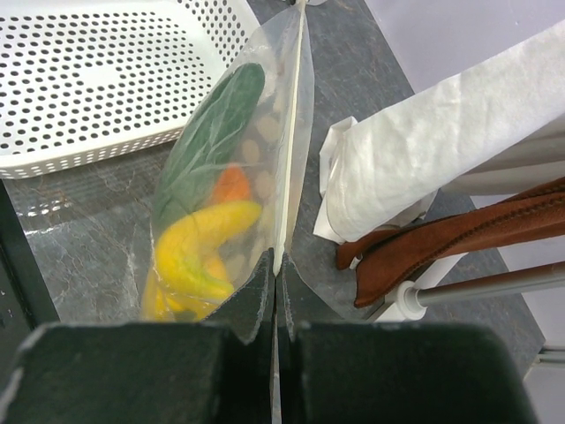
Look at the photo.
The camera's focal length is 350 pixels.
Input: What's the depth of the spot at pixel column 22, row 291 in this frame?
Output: About 0.303 m
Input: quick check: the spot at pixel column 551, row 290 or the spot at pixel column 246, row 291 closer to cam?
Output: The spot at pixel column 246, row 291
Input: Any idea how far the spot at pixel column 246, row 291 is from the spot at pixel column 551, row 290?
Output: About 0.765 m
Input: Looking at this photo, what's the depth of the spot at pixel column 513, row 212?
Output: About 0.249 m
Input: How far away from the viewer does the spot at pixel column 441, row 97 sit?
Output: About 0.195 m
